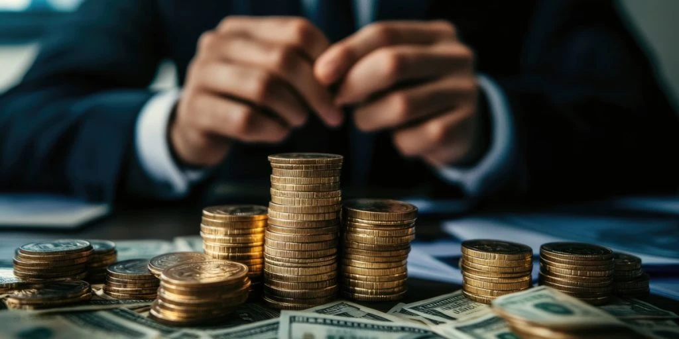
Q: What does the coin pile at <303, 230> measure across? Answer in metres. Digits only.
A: 0.024
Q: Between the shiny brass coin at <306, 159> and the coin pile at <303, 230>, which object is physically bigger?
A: coin pile
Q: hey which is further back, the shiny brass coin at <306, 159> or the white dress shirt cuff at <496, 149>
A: white dress shirt cuff
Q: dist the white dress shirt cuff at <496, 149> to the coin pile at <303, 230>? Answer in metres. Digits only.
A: 0.205
